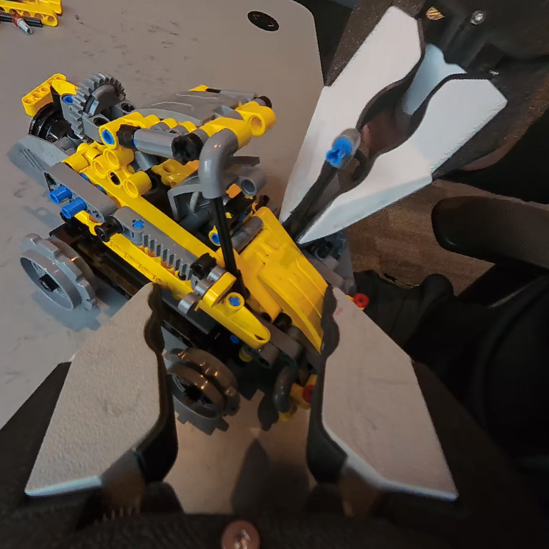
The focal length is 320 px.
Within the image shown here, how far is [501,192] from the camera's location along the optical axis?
0.32 metres

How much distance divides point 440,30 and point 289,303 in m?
0.14

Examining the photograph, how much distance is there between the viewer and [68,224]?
0.477ft

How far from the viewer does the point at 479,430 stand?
0.07 metres

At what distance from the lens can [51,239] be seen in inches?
5.48

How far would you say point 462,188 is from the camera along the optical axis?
168.6cm

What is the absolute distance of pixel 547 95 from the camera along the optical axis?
156 mm

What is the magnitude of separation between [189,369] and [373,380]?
72 millimetres

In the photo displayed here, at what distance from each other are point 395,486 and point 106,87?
6.77 inches

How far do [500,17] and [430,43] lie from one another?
2.7 centimetres

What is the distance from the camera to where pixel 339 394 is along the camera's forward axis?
0.08m

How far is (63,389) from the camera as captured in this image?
73mm

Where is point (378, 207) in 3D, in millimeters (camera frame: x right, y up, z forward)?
(46, 28, 161)

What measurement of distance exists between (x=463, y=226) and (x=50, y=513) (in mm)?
423

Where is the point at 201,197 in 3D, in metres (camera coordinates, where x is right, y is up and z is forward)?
(-0.031, 0.029, 0.133)

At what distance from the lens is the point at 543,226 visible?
42.0 cm

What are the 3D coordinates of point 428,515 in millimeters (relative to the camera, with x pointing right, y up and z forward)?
(27, -43, 54)

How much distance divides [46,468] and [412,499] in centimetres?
7.0
